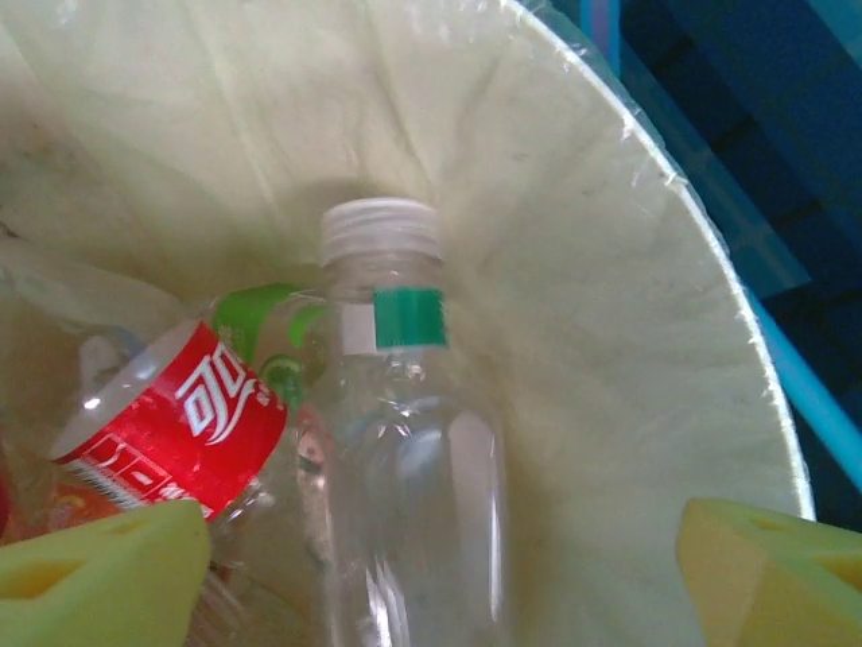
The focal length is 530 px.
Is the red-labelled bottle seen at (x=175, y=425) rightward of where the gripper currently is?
no
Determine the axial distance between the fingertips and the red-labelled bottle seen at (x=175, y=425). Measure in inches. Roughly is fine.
2
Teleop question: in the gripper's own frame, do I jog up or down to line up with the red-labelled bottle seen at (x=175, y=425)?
down
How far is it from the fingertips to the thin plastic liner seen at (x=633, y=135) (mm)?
90
